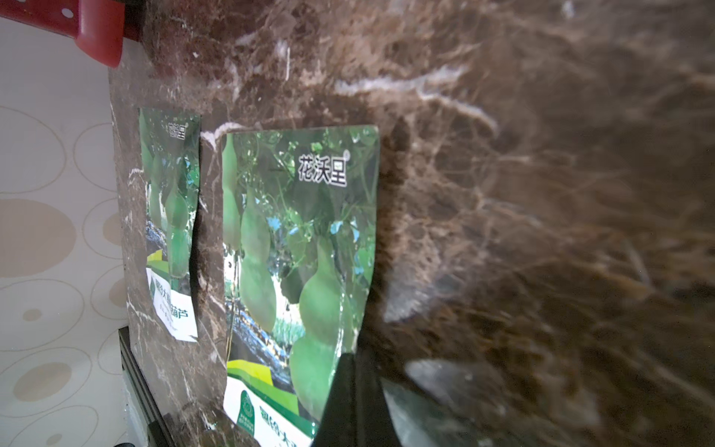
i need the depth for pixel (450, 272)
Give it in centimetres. 7.6 cm.
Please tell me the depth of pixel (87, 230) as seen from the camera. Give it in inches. 15.7 in.
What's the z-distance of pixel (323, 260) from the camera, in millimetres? 103 mm.
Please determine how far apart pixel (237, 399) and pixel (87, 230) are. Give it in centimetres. 43.0 cm.
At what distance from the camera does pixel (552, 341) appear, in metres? 0.062 m.
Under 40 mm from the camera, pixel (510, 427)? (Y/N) N.
